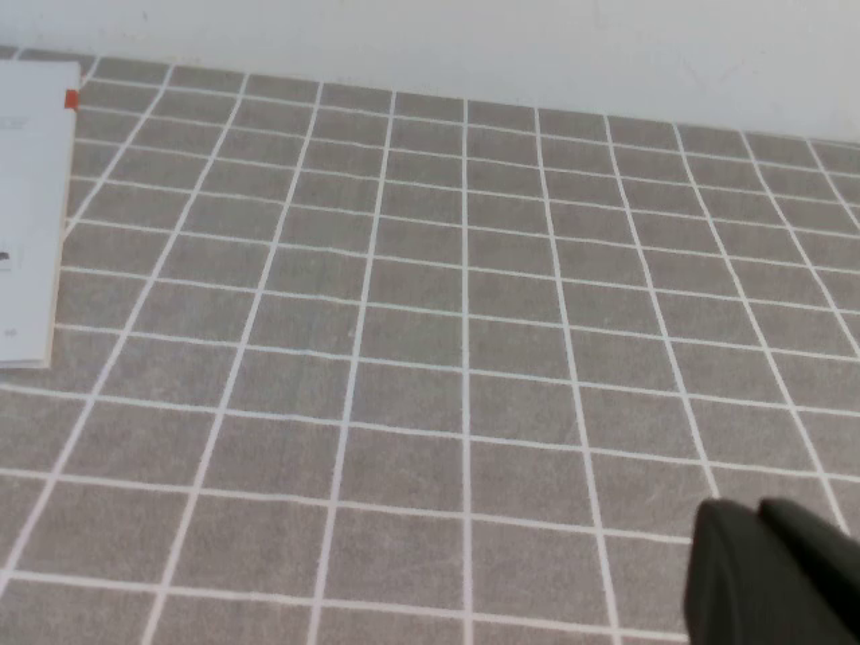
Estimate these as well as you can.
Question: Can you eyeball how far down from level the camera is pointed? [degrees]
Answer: 39 degrees

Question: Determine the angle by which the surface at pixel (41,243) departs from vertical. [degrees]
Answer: 88 degrees

